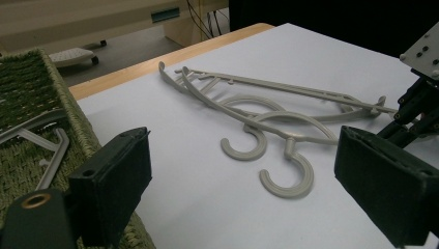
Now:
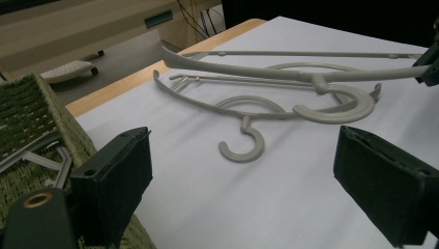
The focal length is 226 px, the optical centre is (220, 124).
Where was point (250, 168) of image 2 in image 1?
[250, 167]
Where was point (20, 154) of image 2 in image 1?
[15, 130]
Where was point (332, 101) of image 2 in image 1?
[336, 109]
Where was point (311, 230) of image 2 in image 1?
[309, 233]
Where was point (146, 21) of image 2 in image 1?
[153, 15]
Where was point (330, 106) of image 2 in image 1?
[334, 114]
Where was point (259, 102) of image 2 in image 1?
[263, 103]
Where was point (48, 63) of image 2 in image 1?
[49, 47]
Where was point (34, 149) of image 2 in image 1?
[31, 128]
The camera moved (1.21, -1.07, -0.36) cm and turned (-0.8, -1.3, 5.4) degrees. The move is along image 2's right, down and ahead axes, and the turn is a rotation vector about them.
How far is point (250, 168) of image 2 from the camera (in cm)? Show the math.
Same point in image 1: (250, 167)
Lens distortion: small
Without the rotation = (250, 167) rotated by (0.8, 1.3, -5.4) degrees = (259, 161)
Shift in x = 259 - 250 = 9 px, too small to triangulate
Depth by eye: about 29.4 cm
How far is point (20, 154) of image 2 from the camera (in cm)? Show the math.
Same point in image 1: (15, 130)
Lens distortion: small
Without the rotation = (15, 130) rotated by (0.8, 1.3, -5.4) degrees = (26, 145)
Shift in y = 145 - 154 = -9 px, too small to triangulate
Depth by eye: about 29.2 cm
